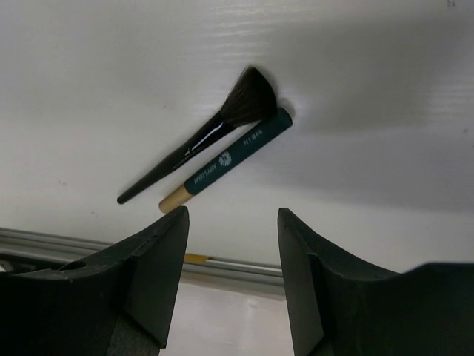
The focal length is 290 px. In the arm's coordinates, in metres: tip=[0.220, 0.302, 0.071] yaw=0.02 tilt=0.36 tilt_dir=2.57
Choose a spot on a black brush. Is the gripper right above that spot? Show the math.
Black brush: at (200, 141)
Spot straight below the gripper: (260, 155)
Offset right in the image: about -0.039 m
Offset up in the image: about 0.008 m
Image right, in the arm's axes = (cos(yaw), sin(yaw)) = (cos(0.02), sin(0.02)) = (1.000, 0.020)
Image up, in the arm's axes = (-sin(yaw), cos(yaw)) = (-0.020, 1.000)
Move = offset right * image right + offset up * image up = -0.039 * (1.000, 0.020) + 0.008 * (-0.020, 1.000) = (-0.039, 0.007) m
Target = tip + move = (0.220, 0.302) + (-0.039, 0.007) = (0.181, 0.309) m
Distance to move = sqrt((-0.039)^2 + 0.007^2) = 0.040 m
Lined up (within 0.02 m)? 0.040 >= 0.02, so no
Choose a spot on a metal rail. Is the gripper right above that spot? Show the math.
Metal rail: at (237, 262)
Spot straight below the gripper: (260, 155)
Offset right in the image: about -0.020 m
Offset up in the image: about -0.129 m
Image right, in the arm's axes = (cos(yaw), sin(yaw)) = (cos(0.02), sin(0.02)) = (1.000, 0.020)
Image up, in the arm's axes = (-sin(yaw), cos(yaw)) = (-0.020, 1.000)
Move = offset right * image right + offset up * image up = -0.020 * (1.000, 0.020) + (-0.129) * (-0.020, 1.000) = (-0.017, -0.129) m
Target = tip + move = (0.220, 0.302) + (-0.017, -0.129) = (0.203, 0.173) m
Distance to move = sqrt((-0.017)^2 + (-0.129)^2) = 0.130 m
Lined up (within 0.02 m)? 0.130 >= 0.02, so no
